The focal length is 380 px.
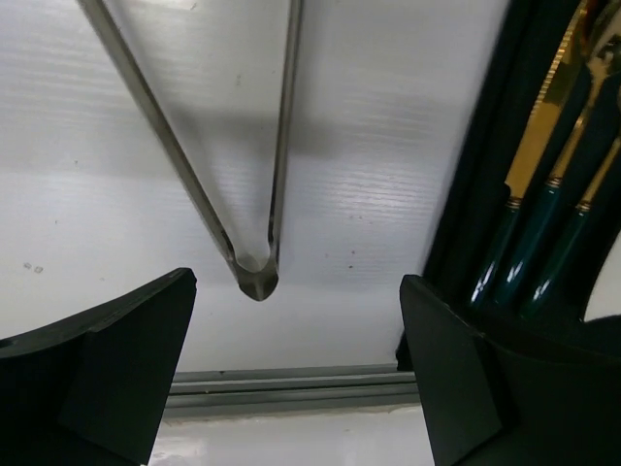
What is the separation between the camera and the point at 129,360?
0.099 m

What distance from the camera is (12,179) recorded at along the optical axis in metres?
0.171

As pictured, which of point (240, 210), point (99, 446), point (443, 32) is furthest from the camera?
point (240, 210)

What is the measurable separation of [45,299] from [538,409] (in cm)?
23.3

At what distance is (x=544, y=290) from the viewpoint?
243 mm

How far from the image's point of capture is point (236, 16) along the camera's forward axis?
0.498 ft

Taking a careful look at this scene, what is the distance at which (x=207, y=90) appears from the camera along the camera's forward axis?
16.5cm

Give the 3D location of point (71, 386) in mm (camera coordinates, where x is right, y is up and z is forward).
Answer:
(-48, -30, 76)

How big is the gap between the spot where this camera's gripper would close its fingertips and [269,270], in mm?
71

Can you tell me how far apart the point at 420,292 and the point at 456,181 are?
0.351ft

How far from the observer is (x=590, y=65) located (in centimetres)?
17.8

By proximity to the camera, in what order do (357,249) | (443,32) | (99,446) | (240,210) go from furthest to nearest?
1. (357,249)
2. (240,210)
3. (443,32)
4. (99,446)

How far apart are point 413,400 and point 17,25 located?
324mm

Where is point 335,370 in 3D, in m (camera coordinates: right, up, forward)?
(0.018, -0.096, 0.274)

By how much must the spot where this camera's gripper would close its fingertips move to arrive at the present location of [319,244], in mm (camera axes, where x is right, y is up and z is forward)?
(11, 12, 65)

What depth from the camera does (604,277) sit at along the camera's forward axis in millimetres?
238

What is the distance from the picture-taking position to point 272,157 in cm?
18.5

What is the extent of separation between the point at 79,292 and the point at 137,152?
91mm

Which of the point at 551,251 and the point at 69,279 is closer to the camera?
the point at 69,279

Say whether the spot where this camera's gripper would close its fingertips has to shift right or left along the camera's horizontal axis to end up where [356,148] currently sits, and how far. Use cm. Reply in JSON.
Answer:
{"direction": "right", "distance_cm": 2.9}

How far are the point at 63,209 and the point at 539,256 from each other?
27.1 cm

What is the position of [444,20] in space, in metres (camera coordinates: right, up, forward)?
(0.058, 0.094, 0.164)

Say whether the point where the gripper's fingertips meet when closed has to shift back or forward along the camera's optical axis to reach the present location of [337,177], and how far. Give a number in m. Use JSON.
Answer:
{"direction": "forward", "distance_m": 0.046}

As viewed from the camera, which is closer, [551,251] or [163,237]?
[163,237]

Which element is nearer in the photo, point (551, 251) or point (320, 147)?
point (320, 147)

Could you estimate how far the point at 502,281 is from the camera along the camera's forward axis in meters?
0.236

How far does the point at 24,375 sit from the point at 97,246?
14.6cm
